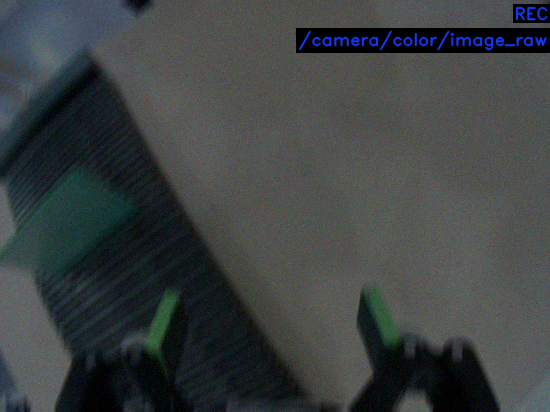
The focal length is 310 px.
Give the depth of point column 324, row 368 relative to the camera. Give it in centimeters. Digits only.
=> 22.9
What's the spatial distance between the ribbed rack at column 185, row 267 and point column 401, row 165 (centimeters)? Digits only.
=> 19.3
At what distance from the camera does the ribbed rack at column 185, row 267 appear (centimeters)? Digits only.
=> 22.9
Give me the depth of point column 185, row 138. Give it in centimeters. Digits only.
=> 26.6
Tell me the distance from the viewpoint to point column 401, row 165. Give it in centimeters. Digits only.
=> 24.4
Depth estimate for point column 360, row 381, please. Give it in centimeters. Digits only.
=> 22.5
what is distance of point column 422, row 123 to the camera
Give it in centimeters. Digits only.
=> 24.7
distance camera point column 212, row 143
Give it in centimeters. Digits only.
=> 26.3
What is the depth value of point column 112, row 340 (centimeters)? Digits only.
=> 22.7
